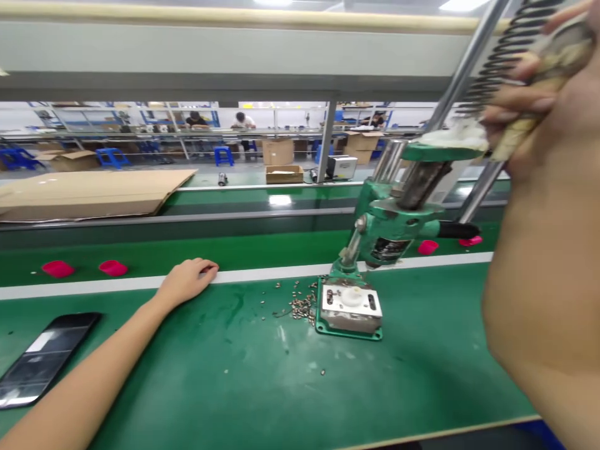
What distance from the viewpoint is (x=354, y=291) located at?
339mm

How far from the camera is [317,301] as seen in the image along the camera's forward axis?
15.51 inches

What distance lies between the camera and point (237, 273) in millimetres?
460

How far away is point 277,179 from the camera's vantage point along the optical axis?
3.337 ft

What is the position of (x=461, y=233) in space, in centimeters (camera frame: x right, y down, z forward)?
(18.6, 1.3, 23.8)

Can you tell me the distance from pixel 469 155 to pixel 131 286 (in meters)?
0.548

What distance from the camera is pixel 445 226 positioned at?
9.03 inches

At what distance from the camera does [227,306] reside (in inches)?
14.89

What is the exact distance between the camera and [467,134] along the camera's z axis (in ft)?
0.452

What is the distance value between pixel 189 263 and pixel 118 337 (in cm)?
19.0

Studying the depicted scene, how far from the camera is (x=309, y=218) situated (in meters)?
1.239

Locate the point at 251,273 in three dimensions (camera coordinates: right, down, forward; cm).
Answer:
(-11.9, 15.6, 46.8)

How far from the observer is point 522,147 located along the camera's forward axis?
0.183 m

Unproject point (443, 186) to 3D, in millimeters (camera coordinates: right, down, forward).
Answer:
(232, -82, 333)
